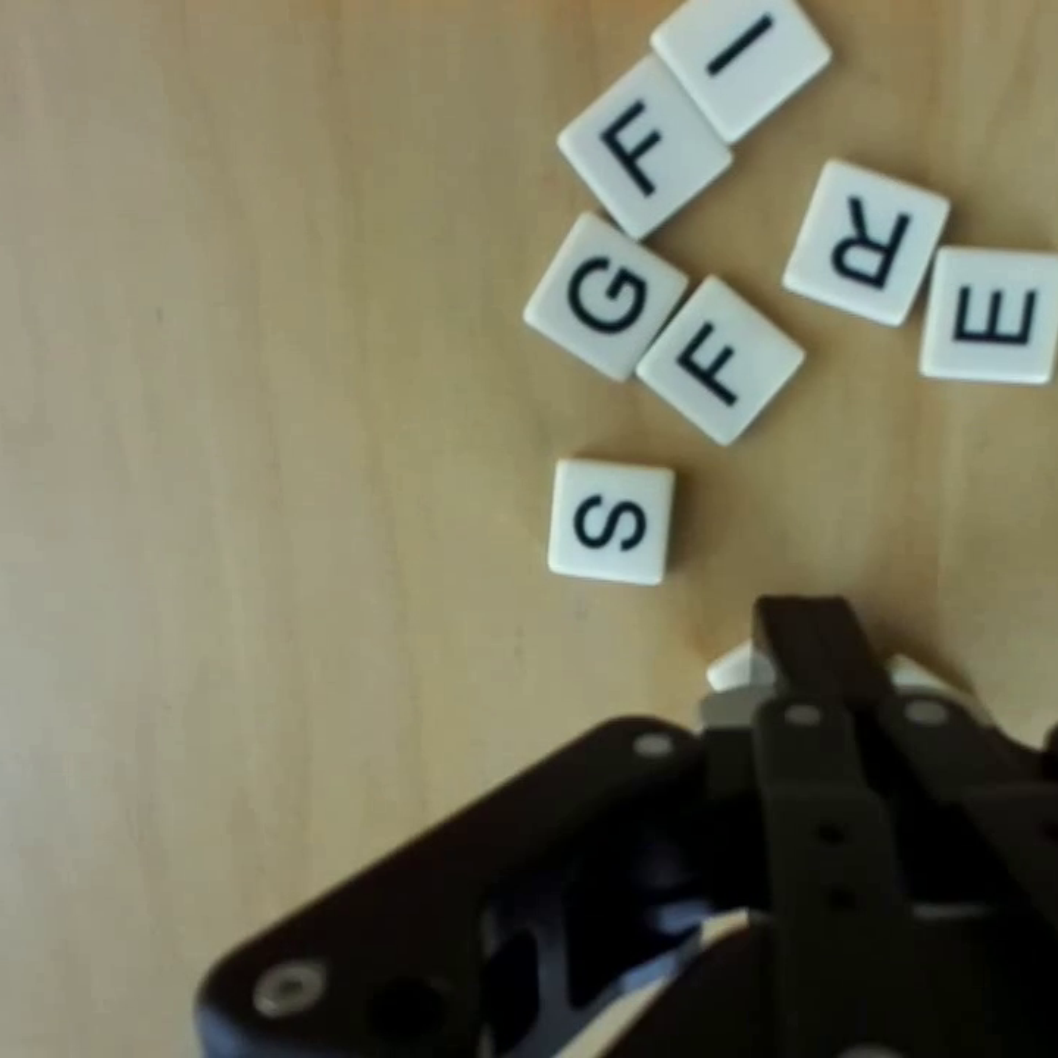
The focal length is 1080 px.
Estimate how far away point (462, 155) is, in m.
0.16
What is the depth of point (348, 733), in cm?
18.7
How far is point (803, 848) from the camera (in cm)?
9.6
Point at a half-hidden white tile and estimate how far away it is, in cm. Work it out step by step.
Location: (644, 149)
Edge pixels: (602, 95), (686, 202)
Span in pixels = √((686 − 602)² + (202 − 95)²) = 136 px
Physical span ≈ 1.9 cm
Depth = focal length × physical span / span in pixels = 1080 × 1.9 / 136 = 15.1 cm
